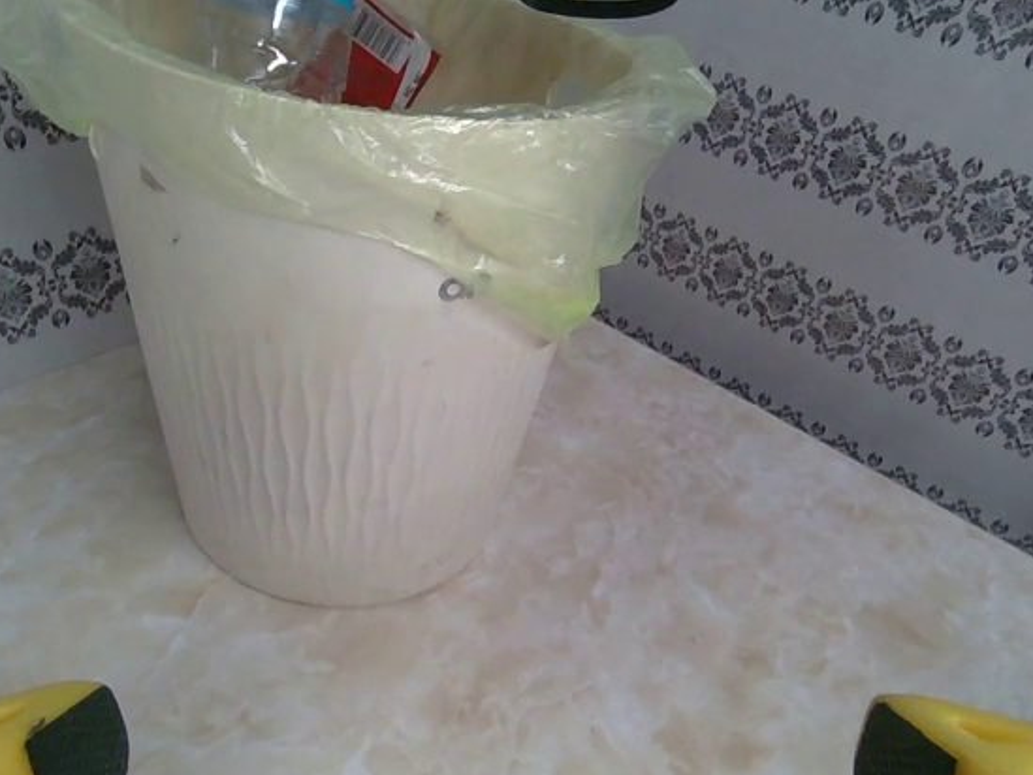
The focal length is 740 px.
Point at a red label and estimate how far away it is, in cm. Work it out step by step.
Pixel: (377, 44)
Endpoints: (350, 49), (436, 65)
Apparent size = √((436 - 350)² + (65 - 49)²) = 87 px
Real size ≈ 4.7 cm
Distance = focal length · real size / apparent size = 740 · 4.7 / 87 = 40.0 cm
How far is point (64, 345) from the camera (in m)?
0.567
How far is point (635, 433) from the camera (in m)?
0.631
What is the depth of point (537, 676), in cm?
43.7
